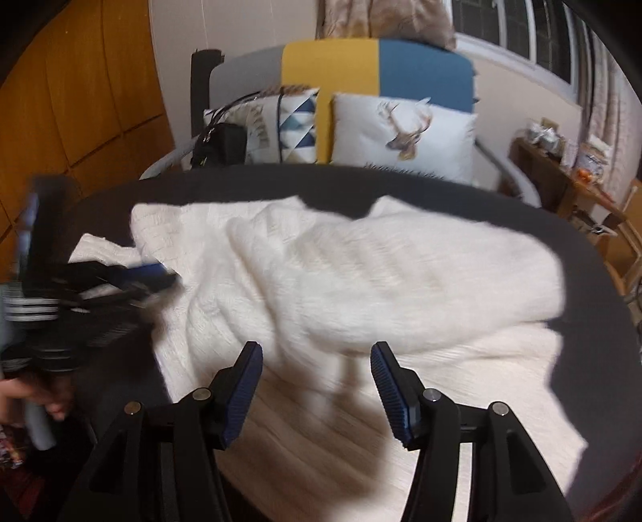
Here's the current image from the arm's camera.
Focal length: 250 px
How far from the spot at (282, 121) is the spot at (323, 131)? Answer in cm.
about 16.4 cm
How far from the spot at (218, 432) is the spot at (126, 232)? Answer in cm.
about 47.3 cm
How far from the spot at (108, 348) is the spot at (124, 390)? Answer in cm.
about 6.8 cm
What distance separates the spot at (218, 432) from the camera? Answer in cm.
about 6.0 cm
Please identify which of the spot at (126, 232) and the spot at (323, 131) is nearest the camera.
the spot at (126, 232)
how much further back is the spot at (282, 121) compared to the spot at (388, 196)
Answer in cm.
about 36.9 cm
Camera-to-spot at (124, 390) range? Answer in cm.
about 17.5 cm
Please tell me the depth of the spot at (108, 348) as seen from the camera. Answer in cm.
about 20.8 cm
